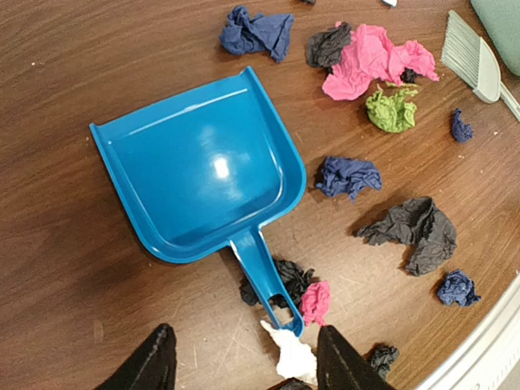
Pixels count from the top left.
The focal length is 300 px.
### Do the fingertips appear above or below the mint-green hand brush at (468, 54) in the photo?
below

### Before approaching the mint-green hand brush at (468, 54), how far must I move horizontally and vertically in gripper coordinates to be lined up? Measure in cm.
30.2 cm to the right, 12.5 cm up

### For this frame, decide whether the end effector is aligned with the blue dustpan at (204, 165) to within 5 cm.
yes

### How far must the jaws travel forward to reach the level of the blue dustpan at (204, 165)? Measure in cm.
approx. 12.8 cm

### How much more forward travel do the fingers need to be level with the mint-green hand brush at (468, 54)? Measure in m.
approx. 0.287 m

